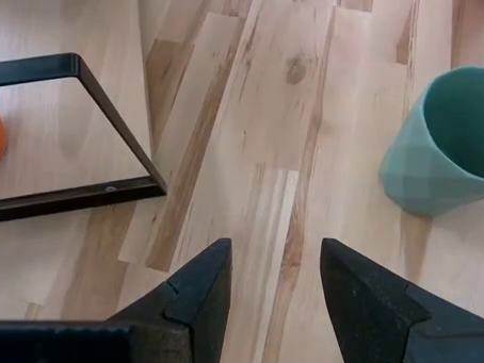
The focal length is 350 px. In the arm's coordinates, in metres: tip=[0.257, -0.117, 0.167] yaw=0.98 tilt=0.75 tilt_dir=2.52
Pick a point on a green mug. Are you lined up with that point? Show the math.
Green mug: pixel (466, 138)
Where the gripper would land if lowered straight down: (258, 305)
Offset right in the picture: about 0.171 m
Offset up in the picture: about 0.126 m
Picture right, in the arm's axes = (cos(yaw), sin(yaw)) = (cos(0.98), sin(0.98)) = (0.557, 0.830)
Picture up, in the arm's axes = (-sin(yaw), cos(yaw)) = (-0.830, 0.557)
Move = offset right * picture right + offset up * picture up = 0.171 * (0.557, 0.830) + 0.126 * (-0.830, 0.557) = (-0.009, 0.212) m
New position = tip + move = (0.257, -0.117) + (-0.009, 0.212) = (0.248, 0.095) m
Distance to move = sqrt((-0.009)^2 + 0.212^2) = 0.212 m
Lined up (within 0.02 m)? 0.212 >= 0.02, so no
